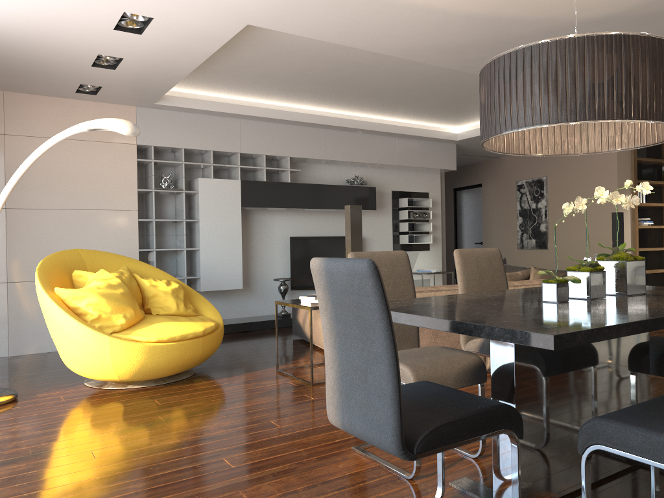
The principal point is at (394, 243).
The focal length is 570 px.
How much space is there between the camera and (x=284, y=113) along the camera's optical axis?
268 inches

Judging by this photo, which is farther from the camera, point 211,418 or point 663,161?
point 663,161

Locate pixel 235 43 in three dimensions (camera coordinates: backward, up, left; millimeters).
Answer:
(-4736, 1662, 1324)

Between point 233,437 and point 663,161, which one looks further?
point 663,161

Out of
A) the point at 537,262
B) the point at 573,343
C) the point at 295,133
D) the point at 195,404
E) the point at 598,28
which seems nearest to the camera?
the point at 573,343

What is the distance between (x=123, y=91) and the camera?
5.47 metres

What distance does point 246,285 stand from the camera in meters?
7.13

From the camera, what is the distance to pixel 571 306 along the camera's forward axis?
2104 mm

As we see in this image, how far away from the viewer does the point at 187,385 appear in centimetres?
413

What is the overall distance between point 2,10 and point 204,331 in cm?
248

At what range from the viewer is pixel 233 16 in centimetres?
372

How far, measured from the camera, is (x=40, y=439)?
119 inches

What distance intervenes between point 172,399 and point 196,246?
120 inches

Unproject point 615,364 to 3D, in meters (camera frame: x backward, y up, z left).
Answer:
(-2.42, -0.52, -0.94)

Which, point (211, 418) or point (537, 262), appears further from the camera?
point (537, 262)

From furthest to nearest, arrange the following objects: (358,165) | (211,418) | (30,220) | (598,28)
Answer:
(358,165) > (30,220) > (598,28) > (211,418)

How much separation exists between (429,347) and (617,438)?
50.3 inches

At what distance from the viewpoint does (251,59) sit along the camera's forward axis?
5.16m

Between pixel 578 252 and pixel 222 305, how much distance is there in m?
5.15

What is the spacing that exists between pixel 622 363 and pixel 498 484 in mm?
777

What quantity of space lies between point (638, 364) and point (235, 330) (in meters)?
4.98

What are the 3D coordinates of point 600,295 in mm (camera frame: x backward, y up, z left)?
(-2349, -214, -846)

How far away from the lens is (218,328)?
4.69 m
